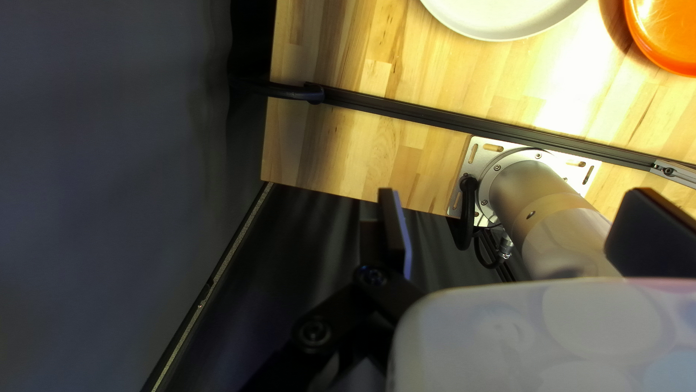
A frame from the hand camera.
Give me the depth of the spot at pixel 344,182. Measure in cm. 57.5
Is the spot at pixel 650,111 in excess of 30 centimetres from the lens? Yes.
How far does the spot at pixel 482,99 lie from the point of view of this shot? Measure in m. 0.510
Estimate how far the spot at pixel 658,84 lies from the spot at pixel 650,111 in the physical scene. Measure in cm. 3.3
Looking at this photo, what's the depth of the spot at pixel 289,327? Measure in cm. 72.4
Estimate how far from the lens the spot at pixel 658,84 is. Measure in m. 0.488
